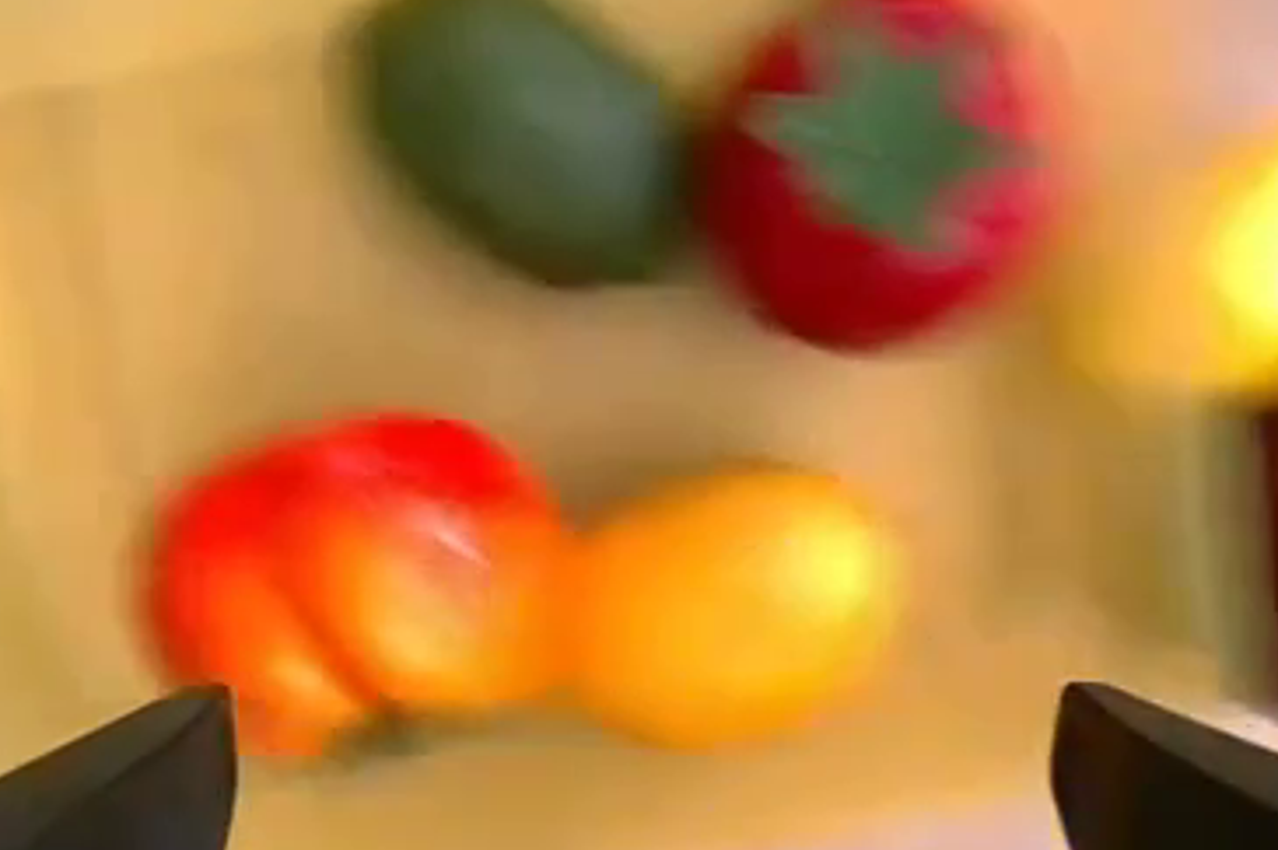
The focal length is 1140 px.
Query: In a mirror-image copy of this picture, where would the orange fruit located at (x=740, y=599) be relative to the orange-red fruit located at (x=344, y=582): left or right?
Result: left
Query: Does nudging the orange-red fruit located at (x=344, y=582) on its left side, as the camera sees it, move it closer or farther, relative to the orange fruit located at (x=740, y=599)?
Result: closer
